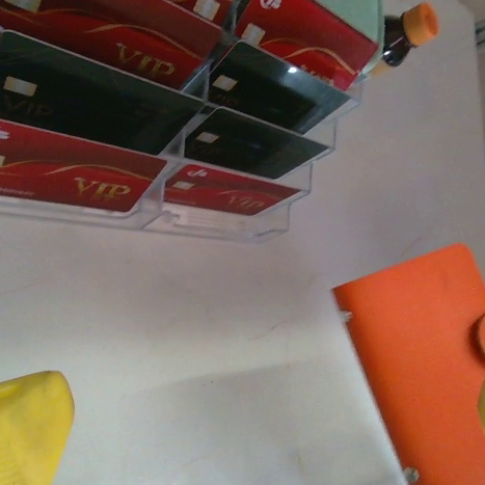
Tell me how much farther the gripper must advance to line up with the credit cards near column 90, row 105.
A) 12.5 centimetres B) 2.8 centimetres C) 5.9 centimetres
A
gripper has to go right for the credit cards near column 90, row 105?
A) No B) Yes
A
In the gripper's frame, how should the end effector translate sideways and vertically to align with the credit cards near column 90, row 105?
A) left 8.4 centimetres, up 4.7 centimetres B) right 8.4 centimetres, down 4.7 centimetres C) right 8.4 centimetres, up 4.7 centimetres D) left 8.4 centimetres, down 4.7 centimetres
A
